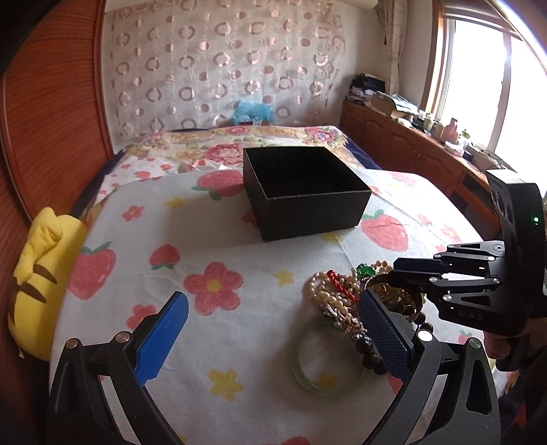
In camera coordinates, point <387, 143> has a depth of 58 inches.
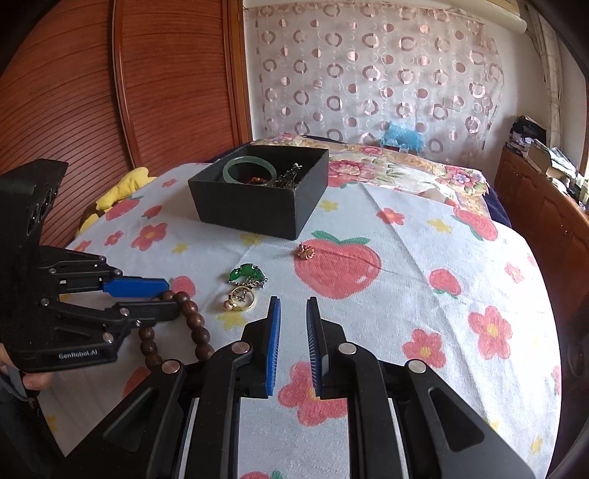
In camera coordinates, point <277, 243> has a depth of 9 inches.
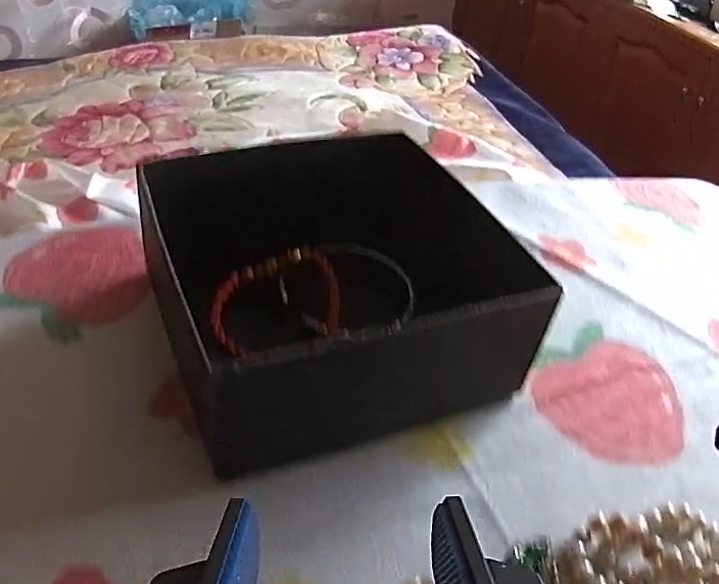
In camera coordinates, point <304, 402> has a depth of 7 inches.
